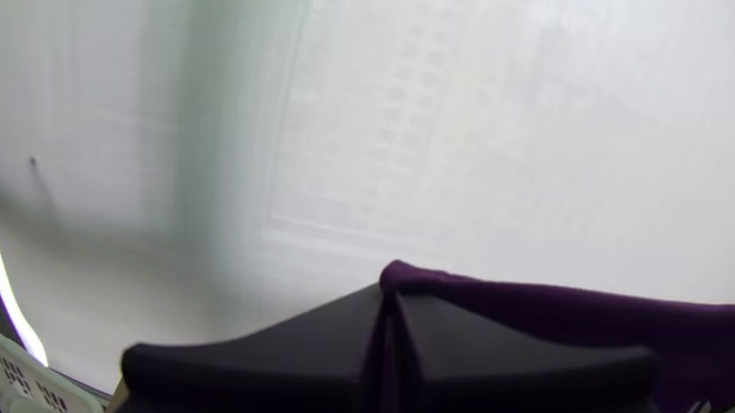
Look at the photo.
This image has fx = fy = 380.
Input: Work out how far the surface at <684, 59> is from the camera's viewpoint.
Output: about 14.8 in
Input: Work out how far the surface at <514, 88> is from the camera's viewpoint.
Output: about 16.2 in
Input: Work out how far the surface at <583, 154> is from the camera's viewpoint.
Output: about 17.8 in
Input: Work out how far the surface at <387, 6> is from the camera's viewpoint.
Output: about 14.5 in
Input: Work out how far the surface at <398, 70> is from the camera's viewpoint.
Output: about 15.9 in
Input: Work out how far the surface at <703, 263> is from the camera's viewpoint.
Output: about 22.4 in
